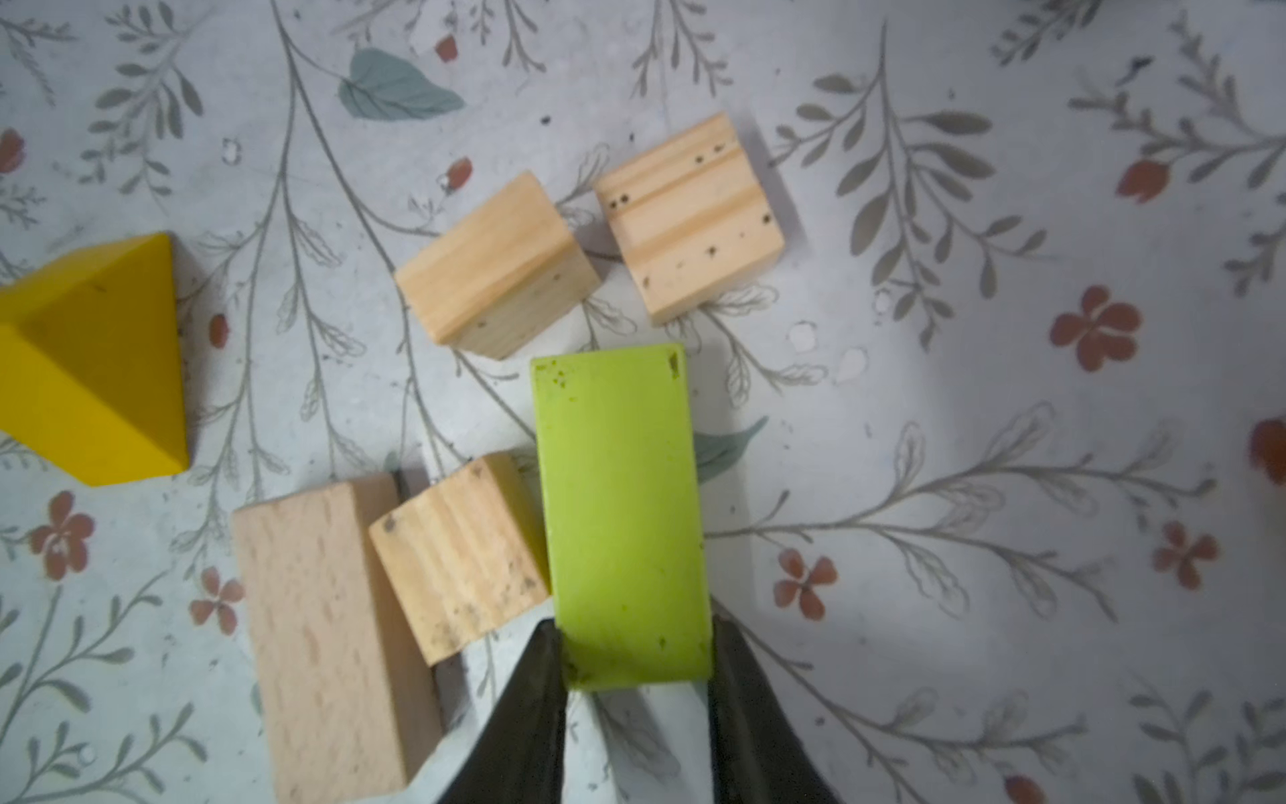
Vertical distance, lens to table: 10 cm
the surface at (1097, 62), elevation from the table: 0 cm
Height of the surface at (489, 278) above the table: 3 cm
